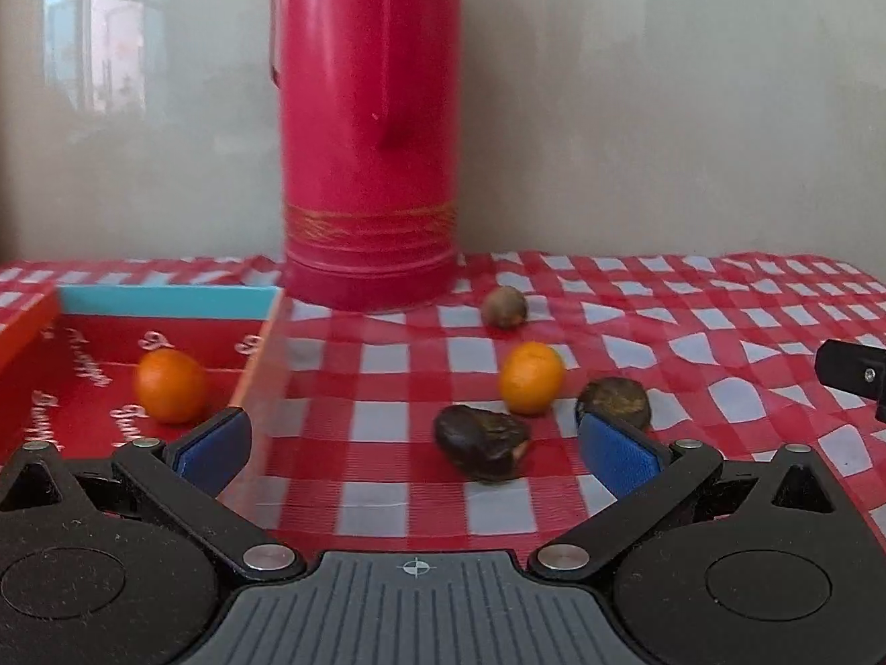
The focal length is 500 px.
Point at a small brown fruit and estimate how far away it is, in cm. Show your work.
Pixel: (504, 307)
Endpoints: (480, 307), (527, 307)
Size in pixels = 527 - 480 = 47 px
True size ≈ 3.3 cm
Distance = focal length × true size / size in pixels = 500 × 3.3 / 47 = 35.1 cm
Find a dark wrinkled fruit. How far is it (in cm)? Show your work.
Pixel: (485, 444)
Endpoints: (434, 434), (523, 454)
Size in pixels = √((523 - 434)² + (454 - 434)²) = 91 px
True size ≈ 4.2 cm
Distance = focal length × true size / size in pixels = 500 × 4.2 / 91 = 23.1 cm
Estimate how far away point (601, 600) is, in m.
0.051
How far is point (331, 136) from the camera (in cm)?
33.4
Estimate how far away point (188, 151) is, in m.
0.482
